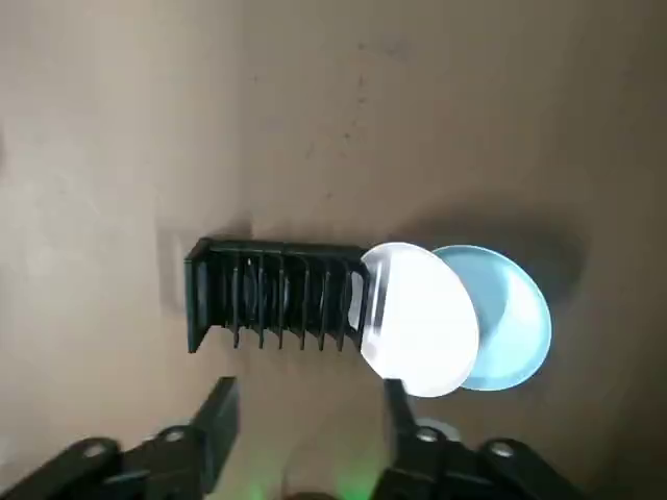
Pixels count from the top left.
The camera depth at pixel (x=464, y=65) is 45.7 centimetres.
The distance from the camera to pixel (x=449, y=42) is 44.8 centimetres.
The depth of pixel (x=567, y=56) is 46.3 centimetres.
